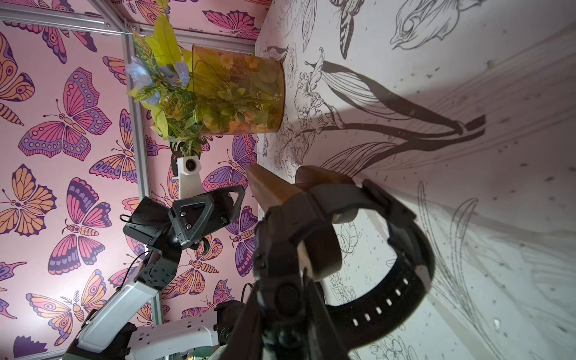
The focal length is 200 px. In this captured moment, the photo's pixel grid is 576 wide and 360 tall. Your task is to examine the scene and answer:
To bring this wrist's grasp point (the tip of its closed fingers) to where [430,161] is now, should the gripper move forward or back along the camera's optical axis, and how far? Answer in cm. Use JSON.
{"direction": "forward", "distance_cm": 3.4}

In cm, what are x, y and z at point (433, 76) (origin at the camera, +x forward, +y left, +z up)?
(12.5, -9.4, 5.7)

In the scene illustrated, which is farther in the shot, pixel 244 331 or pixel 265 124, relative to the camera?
pixel 265 124

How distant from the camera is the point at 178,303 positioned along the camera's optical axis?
817mm

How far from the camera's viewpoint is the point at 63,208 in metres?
0.659

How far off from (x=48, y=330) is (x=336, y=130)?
1125 millimetres

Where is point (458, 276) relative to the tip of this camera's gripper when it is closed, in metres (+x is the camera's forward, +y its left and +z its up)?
(0.022, -0.101, -0.003)

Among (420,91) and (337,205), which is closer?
(337,205)

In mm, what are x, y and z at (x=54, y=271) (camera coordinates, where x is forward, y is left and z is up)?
(677, 764, -298)

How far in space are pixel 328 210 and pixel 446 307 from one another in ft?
0.368

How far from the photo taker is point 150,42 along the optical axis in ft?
0.965

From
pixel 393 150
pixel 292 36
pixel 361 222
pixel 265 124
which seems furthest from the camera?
pixel 265 124

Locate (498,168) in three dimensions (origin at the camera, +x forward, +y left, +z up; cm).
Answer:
(9.8, -10.4, 0.3)

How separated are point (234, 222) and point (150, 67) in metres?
0.633

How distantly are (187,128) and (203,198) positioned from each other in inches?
6.19

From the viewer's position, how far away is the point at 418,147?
0.137m

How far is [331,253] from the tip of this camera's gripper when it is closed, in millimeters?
33

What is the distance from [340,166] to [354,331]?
157 millimetres

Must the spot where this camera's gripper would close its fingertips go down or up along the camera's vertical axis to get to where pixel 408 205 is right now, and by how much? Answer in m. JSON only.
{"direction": "up", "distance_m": 0.031}

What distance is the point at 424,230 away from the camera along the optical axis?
0.135m

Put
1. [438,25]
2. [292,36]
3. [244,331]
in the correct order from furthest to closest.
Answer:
[292,36], [438,25], [244,331]

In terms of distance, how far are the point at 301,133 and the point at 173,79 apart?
211 mm

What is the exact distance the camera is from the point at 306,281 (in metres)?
0.091

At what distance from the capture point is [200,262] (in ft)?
2.677

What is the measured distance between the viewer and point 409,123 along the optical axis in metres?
0.142

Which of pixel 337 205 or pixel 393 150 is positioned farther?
pixel 393 150

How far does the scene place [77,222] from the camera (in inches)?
26.61
